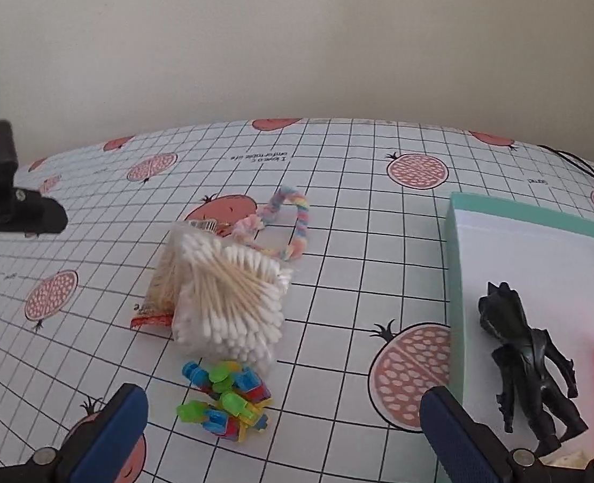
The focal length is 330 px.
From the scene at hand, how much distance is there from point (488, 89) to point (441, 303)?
1.199 feet

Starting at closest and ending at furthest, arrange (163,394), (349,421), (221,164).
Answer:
(349,421) < (163,394) < (221,164)

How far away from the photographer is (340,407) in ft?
0.522

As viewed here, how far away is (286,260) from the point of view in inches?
9.56

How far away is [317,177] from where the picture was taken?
322mm

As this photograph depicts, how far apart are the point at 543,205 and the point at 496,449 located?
0.299 metres

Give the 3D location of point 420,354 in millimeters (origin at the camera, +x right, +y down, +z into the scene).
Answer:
(74, 64, 176)

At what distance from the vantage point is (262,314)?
18.0cm

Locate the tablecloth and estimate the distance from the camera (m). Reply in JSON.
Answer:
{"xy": [329, 475], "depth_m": 0.132}

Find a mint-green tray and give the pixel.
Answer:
(454,288)

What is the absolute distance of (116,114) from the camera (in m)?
0.558

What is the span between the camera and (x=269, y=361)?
0.173m

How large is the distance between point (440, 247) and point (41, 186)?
63.2 centimetres

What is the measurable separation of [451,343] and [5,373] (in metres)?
0.358

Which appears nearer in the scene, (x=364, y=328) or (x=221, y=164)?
(x=364, y=328)

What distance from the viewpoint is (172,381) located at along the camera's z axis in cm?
18.0

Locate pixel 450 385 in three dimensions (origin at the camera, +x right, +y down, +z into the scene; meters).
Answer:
(0.086, 0.075, 0.153)

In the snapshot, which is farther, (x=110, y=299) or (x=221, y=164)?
(x=221, y=164)

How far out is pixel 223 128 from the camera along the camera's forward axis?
453 mm
